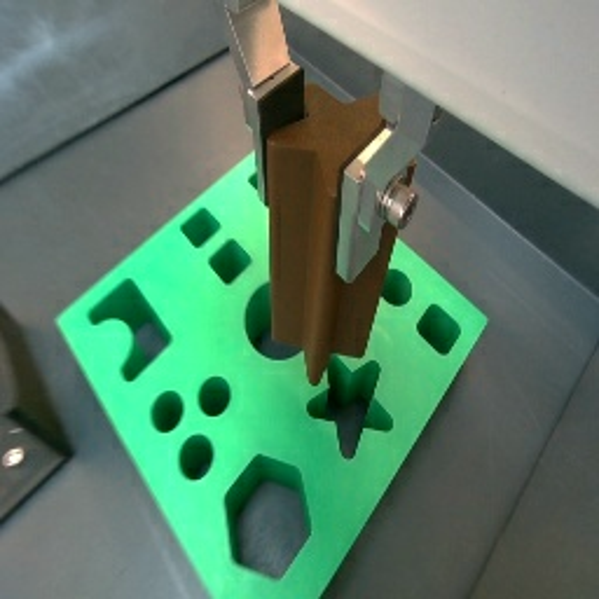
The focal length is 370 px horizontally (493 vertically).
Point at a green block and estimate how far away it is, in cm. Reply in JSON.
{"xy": [204, 403], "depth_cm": 26.1}
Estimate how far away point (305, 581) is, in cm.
20.4
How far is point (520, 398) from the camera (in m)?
0.302
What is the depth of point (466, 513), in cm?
26.4
